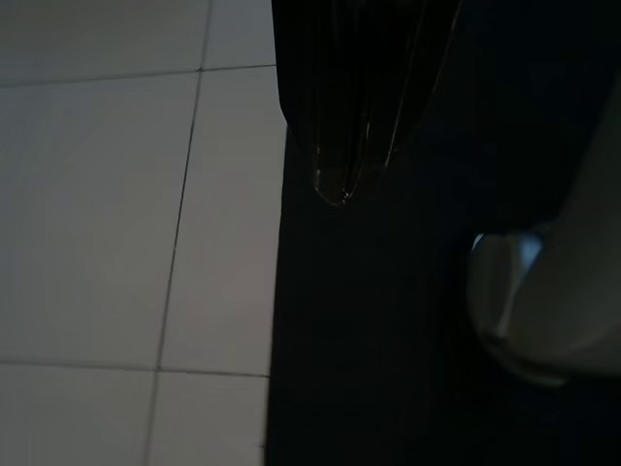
Using depth, how far is the point at (344, 105) from the point at (374, 122)?
Answer:
0.3 inches
Depth reading at the point at (319, 142)?
A: 3.1 inches B: 1.5 inches
Answer:
A: 3.1 inches
Quick one: depth of the point at (335, 44)?
A: 2.5 inches B: 4.8 inches C: 1.3 inches D: 9.3 inches
Answer:
A: 2.5 inches
What's the distance to the point at (344, 105) from the camera position?
A: 2.8 inches B: 1.6 inches C: 0.9 inches
Answer:
A: 2.8 inches
